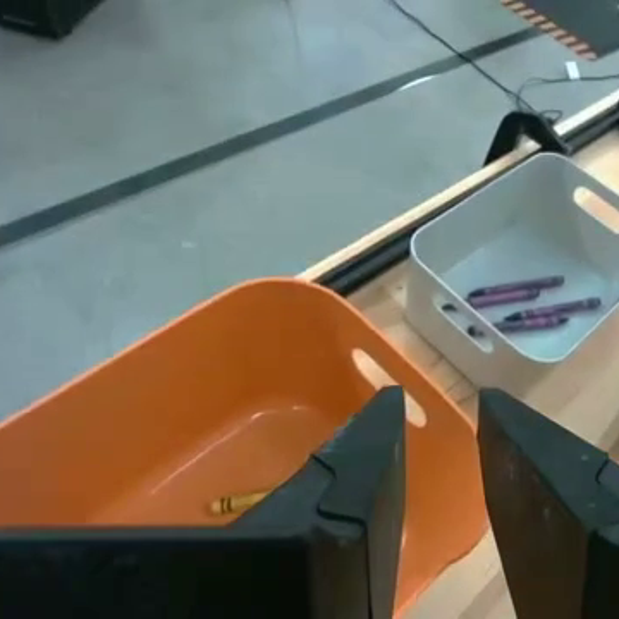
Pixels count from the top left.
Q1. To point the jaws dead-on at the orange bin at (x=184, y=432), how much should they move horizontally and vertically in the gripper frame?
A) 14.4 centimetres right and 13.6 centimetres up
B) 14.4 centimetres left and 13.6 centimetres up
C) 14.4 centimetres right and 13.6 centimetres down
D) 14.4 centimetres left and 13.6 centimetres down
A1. D

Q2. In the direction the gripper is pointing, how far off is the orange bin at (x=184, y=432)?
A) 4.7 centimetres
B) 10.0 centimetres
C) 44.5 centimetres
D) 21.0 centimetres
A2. D

